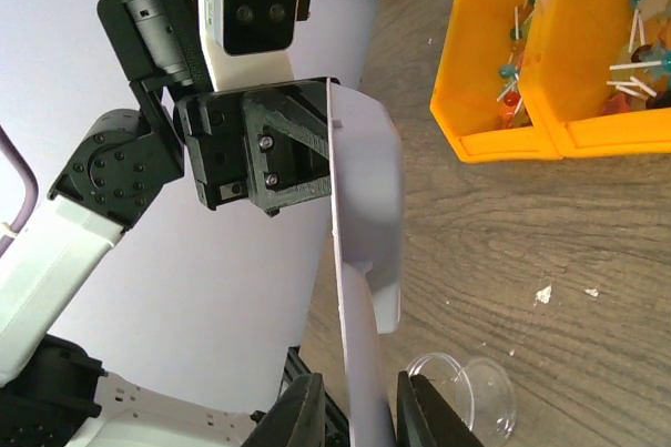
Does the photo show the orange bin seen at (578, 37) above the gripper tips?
Yes.
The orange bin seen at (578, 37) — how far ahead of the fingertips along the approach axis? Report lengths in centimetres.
Estimated 26.8 centimetres.
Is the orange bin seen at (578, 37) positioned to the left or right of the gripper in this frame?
Right!
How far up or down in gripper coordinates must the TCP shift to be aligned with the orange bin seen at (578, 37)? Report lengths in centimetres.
Move the gripper 7.4 centimetres up.
